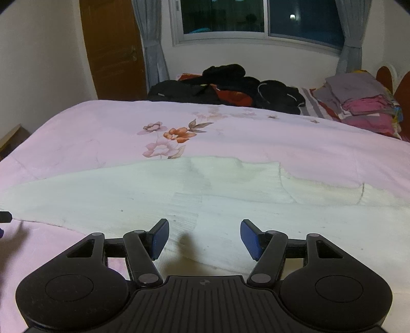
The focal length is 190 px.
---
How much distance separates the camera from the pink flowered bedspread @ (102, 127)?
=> 39.6 cm
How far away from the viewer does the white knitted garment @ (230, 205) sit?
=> 22.3 cm
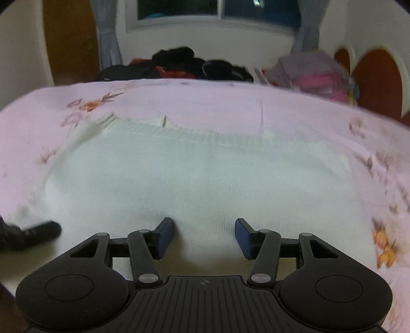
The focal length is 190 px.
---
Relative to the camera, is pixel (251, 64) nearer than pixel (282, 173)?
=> No
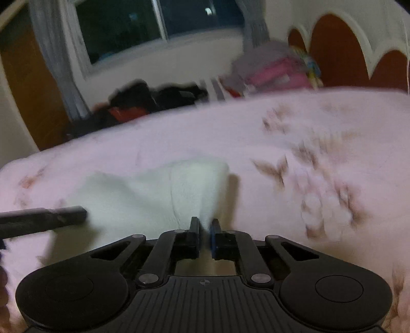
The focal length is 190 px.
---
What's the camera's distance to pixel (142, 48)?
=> 144.9 cm
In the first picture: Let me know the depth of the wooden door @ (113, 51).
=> 168.4 cm
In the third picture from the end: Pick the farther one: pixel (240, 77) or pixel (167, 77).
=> Pixel (167, 77)
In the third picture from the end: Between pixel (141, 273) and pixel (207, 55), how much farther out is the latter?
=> 151.4 cm
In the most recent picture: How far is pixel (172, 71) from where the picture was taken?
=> 160.6 cm
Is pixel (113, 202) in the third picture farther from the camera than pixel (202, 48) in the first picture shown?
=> No
